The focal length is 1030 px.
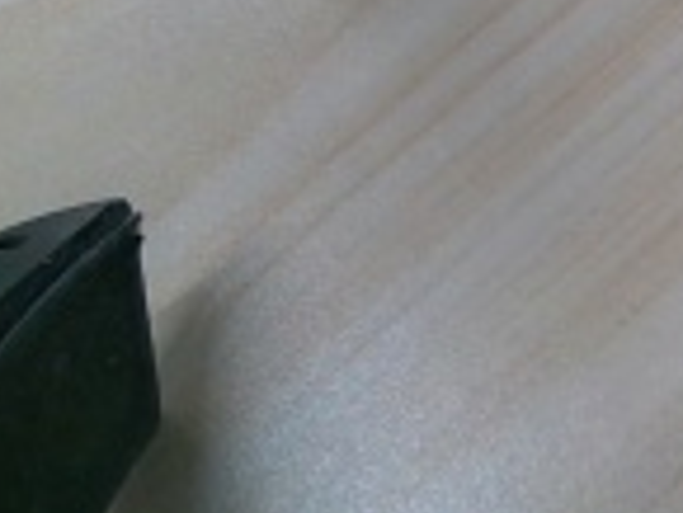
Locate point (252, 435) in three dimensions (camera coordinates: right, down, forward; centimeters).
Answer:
(-0.8, 1.7, 10.1)

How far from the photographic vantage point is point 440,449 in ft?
0.319

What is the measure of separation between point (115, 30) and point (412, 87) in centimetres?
3.5

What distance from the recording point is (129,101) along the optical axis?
0.384 feet

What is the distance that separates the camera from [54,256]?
3.14 inches

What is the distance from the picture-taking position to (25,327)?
2.90 inches

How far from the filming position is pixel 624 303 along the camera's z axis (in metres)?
0.099

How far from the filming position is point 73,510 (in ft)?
0.264

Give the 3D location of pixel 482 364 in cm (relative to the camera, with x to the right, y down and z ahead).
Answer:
(1.4, 1.0, 9.9)

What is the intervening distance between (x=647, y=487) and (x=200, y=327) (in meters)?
0.046

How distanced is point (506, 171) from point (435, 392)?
0.96 inches

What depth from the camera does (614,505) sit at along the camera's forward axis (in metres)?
0.092

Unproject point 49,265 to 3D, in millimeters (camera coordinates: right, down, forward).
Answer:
(-20, 0, 79)

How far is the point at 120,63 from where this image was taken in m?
0.119

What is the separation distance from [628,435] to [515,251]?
0.021 m

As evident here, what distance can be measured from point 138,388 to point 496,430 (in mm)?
32

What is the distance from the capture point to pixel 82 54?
0.395 ft

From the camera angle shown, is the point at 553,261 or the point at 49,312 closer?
the point at 49,312

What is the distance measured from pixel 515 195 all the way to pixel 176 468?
42 mm
